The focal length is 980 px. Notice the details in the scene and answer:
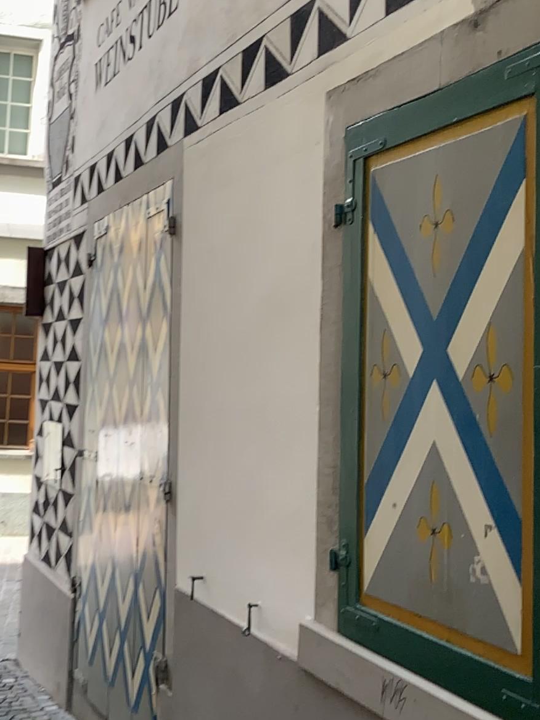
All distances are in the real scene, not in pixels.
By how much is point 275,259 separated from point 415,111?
92cm

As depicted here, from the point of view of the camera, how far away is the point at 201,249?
4.11 m

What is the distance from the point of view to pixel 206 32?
4122 millimetres

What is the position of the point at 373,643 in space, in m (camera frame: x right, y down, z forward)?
(0.29, 0.79, 2.81)

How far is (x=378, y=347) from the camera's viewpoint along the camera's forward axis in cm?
286

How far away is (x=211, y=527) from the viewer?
13.0 feet

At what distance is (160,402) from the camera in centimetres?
455

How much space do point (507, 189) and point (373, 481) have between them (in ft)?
3.09

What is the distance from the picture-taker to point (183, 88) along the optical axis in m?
4.36

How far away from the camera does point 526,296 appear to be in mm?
2270

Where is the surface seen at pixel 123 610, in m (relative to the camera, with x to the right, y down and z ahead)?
(-0.72, 1.23, 4.84)

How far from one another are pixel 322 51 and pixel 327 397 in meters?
1.12

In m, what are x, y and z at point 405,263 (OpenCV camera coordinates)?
(0.37, -0.26, 2.72)

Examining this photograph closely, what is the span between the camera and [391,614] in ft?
8.99

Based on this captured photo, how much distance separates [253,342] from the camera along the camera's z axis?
3.64 m
